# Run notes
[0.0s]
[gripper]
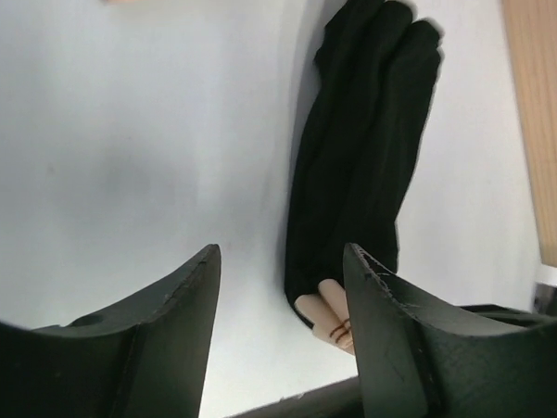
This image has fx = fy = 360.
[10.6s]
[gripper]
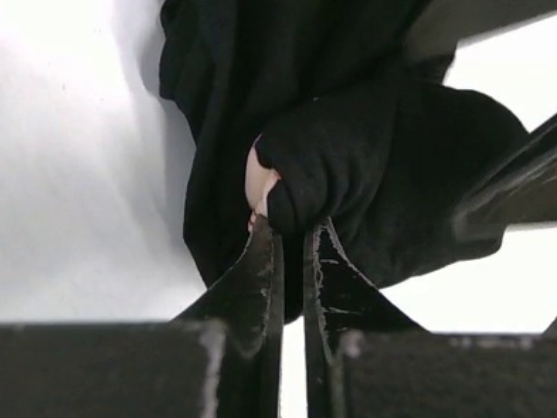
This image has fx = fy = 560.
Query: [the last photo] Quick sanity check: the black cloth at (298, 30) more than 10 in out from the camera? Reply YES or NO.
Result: NO
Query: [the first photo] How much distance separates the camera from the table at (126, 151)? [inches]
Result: 6.1 in
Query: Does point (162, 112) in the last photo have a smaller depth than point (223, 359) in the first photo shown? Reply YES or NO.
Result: YES
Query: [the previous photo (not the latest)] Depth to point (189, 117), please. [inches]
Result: 6.7 in
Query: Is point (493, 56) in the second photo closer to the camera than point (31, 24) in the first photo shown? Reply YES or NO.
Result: NO
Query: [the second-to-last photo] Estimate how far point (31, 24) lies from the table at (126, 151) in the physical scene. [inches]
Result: 2.1 in
